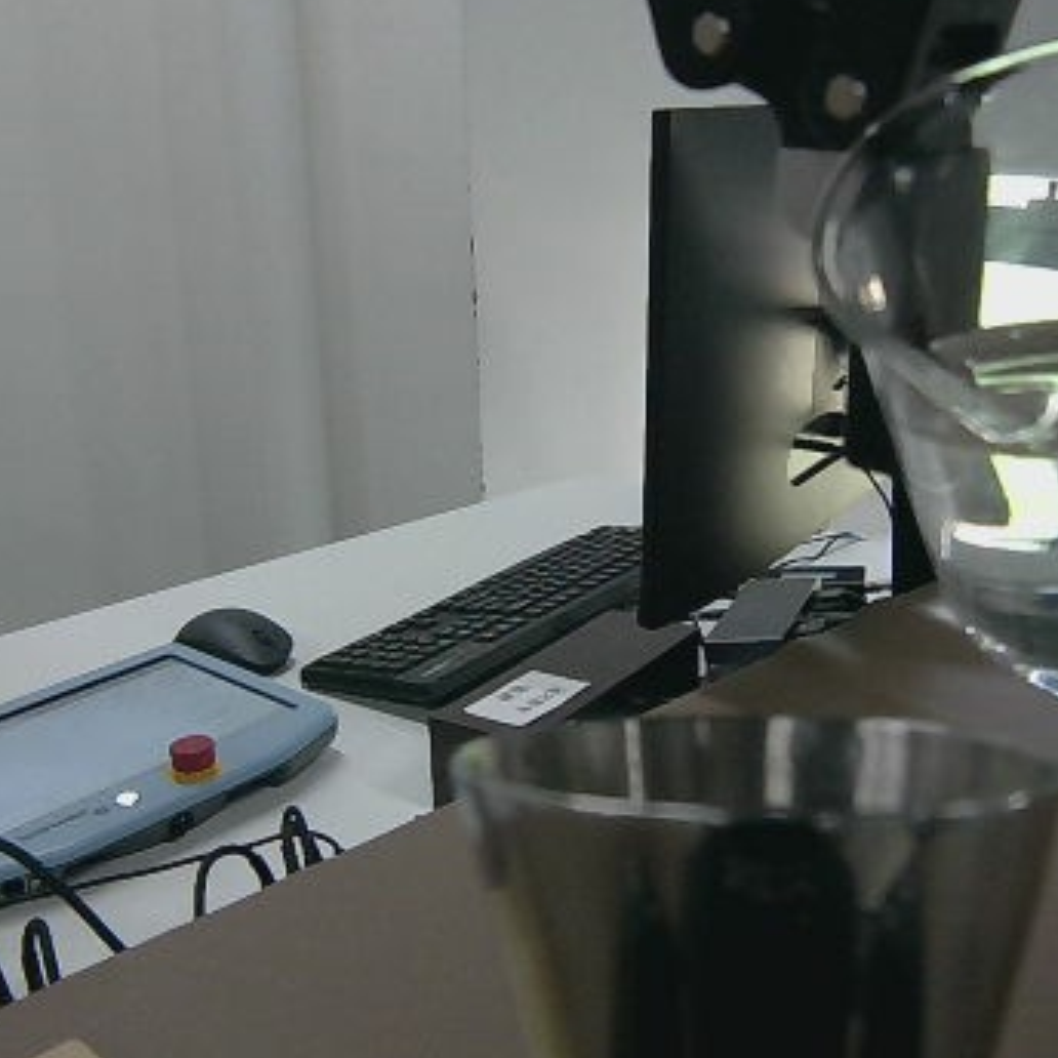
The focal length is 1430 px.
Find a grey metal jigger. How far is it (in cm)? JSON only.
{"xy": [770, 914], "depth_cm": 12.1}
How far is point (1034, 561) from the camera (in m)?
0.162
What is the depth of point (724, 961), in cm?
12.2
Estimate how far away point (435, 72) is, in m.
2.288
